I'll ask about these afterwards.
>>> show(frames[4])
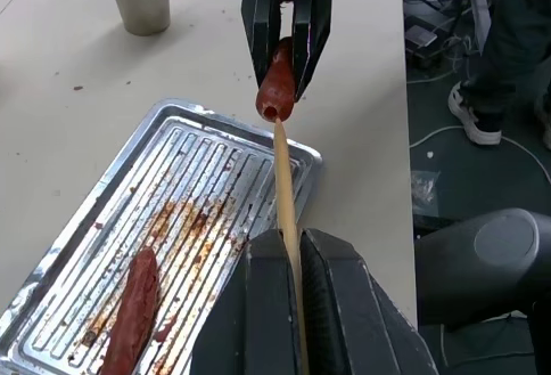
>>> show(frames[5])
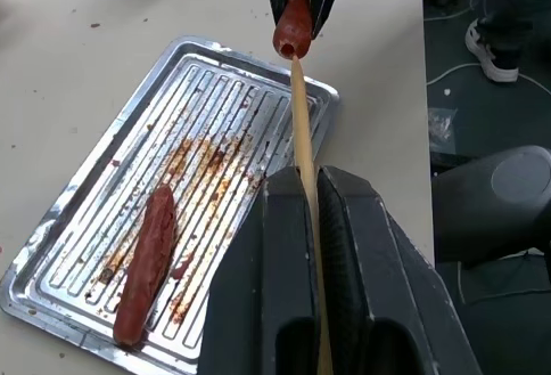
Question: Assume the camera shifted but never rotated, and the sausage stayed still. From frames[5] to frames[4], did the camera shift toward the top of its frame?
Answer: Yes.

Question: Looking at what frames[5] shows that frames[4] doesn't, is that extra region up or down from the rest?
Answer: Down.

